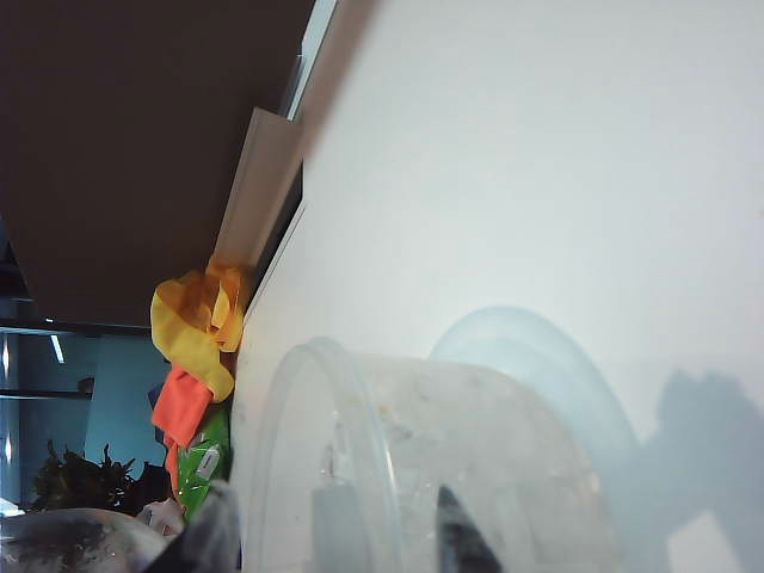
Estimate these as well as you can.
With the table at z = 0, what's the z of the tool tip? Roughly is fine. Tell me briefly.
I'd estimate 9 cm.

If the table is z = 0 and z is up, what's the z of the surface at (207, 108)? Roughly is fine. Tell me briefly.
It's 10 cm up.

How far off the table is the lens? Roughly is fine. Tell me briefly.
It's 12 cm up.

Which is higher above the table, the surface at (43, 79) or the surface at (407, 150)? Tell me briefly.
The surface at (43, 79) is higher.

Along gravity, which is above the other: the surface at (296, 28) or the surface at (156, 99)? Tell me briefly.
It's the surface at (156, 99).

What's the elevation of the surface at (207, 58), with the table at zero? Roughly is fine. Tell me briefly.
It's 11 cm up.

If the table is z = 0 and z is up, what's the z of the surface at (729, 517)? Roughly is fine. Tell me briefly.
It's 0 cm up.

